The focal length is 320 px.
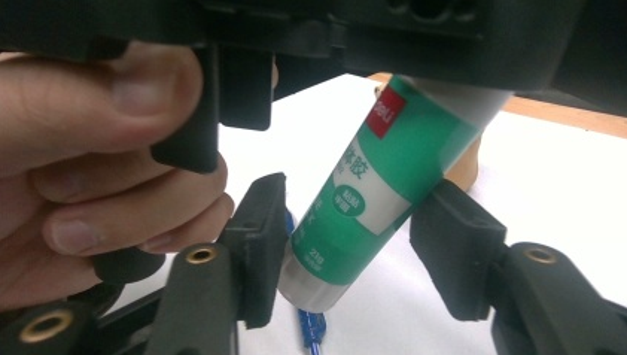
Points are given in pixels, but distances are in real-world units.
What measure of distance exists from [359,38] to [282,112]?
473 millimetres

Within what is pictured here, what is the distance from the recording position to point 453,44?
1.87 inches

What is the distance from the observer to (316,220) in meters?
0.11

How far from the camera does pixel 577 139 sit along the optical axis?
1.100 ft

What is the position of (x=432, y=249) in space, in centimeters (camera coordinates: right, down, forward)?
(3.7, 2.3, 10.1)

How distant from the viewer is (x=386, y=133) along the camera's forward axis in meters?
0.09

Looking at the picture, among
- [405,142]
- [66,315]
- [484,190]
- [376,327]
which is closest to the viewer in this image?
[66,315]

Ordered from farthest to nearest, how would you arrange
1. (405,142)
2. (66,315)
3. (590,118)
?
(590,118), (405,142), (66,315)

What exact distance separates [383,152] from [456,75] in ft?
0.14

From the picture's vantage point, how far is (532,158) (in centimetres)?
31.9

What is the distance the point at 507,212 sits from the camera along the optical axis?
0.863ft

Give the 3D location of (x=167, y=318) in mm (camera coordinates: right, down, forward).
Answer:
(-28, 27, 61)

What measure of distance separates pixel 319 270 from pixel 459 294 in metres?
0.04

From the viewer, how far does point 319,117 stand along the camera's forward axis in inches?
18.90

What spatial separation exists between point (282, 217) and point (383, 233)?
0.03 meters

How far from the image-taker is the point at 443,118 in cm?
8.3

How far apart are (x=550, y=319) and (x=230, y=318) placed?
0.06 meters

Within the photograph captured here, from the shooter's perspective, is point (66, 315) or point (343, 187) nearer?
point (66, 315)

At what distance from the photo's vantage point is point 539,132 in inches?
14.11

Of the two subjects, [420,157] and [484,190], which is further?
[484,190]

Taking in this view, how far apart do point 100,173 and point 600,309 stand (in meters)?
0.12

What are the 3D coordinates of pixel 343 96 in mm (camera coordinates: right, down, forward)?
(49, -134, 536)

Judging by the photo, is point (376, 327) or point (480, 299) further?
point (376, 327)
